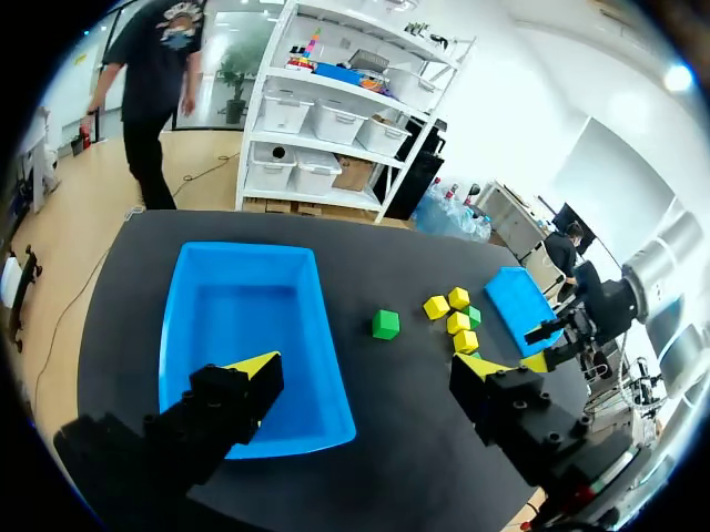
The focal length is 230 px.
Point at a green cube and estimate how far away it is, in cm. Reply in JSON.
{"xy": [385, 324], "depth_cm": 31.6}
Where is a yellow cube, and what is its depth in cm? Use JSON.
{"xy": [435, 307], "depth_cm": 38.7}
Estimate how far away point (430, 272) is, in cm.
49.0
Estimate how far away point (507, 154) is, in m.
2.092
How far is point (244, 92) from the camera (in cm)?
168.2
